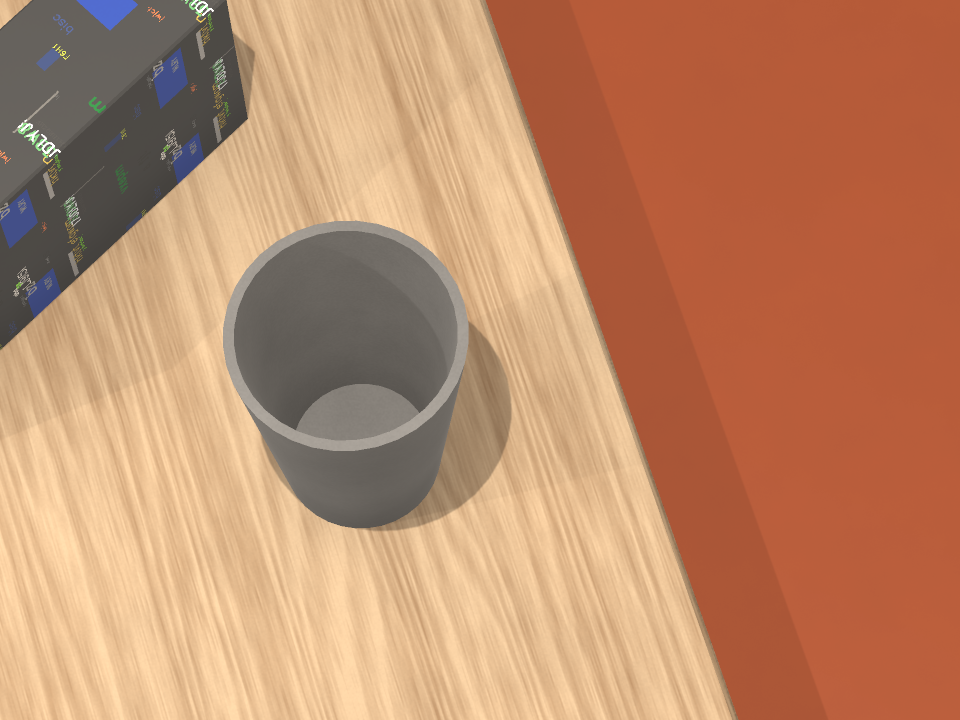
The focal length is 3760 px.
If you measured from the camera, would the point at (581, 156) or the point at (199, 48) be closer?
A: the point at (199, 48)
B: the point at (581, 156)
A
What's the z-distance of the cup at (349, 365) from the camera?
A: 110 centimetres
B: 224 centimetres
A
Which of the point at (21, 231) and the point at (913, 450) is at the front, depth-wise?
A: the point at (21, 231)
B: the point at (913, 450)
A
